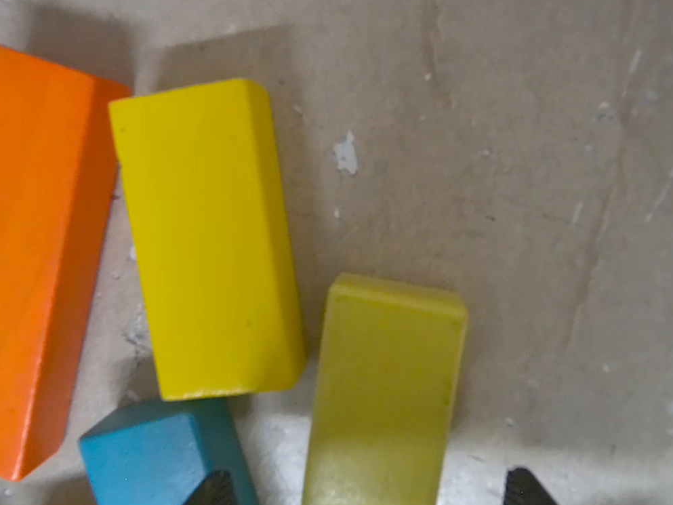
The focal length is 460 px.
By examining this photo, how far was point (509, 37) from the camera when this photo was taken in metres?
0.094

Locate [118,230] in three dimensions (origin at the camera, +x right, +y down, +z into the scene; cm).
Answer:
(-5.2, -0.5, 11.4)

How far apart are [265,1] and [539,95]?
6.3 centimetres

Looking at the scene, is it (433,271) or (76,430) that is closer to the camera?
(433,271)

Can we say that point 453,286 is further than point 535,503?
Yes

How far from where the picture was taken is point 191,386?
10.2 cm

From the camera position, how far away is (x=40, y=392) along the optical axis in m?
0.110

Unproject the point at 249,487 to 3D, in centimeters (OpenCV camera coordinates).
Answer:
(-2.1, 5.4, 11.7)

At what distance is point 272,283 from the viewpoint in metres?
0.095

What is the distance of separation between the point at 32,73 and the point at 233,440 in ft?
0.288

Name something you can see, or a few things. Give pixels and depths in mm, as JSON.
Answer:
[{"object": "teal block", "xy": [153, 466], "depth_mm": 106}, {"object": "olive-yellow block", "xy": [386, 381], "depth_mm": 96}]

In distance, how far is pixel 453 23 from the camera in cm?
9.6

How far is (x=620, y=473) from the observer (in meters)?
0.104

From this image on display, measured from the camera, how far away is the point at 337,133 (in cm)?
10.3

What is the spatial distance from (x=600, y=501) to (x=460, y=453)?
0.111 feet

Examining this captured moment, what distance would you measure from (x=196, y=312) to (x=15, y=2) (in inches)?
3.23

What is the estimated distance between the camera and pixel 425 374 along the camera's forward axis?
0.094m

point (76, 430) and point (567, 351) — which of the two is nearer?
point (567, 351)
